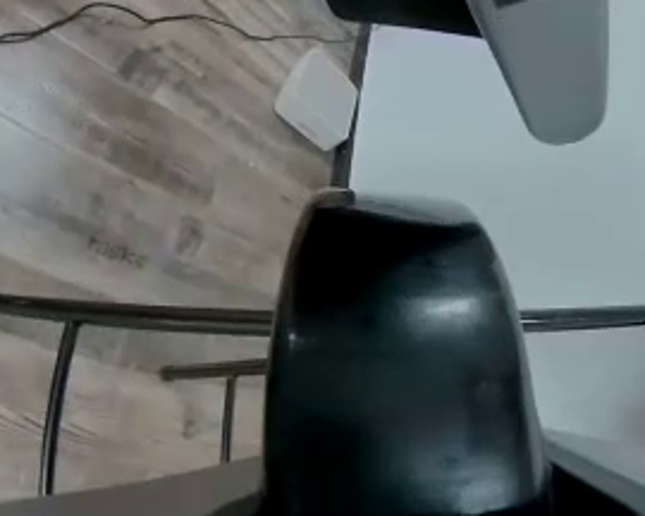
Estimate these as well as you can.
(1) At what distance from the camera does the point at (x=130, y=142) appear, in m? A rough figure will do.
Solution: 0.64 m
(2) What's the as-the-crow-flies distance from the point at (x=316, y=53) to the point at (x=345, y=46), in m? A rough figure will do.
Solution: 0.34 m
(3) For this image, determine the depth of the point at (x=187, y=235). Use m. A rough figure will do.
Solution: 0.69 m
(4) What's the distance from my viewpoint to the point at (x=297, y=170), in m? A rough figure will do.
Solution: 0.93 m
